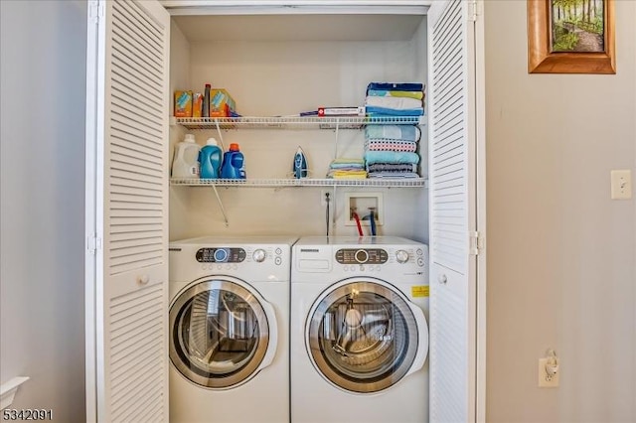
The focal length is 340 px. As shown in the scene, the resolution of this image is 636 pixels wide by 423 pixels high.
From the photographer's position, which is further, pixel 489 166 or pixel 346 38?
pixel 346 38

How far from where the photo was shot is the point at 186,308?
1.67m

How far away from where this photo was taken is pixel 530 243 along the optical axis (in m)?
1.48

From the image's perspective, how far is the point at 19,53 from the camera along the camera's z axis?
1.11 m

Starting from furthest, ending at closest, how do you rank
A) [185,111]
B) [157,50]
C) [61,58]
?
[185,111] > [157,50] > [61,58]

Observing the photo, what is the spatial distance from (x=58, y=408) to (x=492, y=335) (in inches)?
69.9

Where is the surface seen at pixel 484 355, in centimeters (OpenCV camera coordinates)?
(58, 50, 119)

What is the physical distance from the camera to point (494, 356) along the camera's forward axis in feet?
4.95

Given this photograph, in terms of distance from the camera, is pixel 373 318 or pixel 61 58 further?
pixel 373 318

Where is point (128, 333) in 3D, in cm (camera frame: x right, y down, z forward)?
(-72, 46, 130)

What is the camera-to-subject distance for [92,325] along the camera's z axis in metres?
1.14

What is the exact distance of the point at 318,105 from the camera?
7.61 feet

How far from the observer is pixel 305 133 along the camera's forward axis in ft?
7.57

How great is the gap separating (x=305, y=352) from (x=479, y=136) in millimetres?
1208

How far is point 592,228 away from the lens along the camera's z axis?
4.86ft

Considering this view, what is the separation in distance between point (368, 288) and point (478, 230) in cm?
64

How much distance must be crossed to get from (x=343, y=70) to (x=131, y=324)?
192cm

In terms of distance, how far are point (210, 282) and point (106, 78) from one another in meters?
0.96

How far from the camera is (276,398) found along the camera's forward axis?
164 cm

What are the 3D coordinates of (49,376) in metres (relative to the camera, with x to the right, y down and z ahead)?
(-0.98, 0.60, 1.25)

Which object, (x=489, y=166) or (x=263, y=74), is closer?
(x=489, y=166)

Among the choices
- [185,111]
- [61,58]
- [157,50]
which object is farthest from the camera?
[185,111]

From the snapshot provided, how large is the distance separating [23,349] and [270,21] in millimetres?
1954
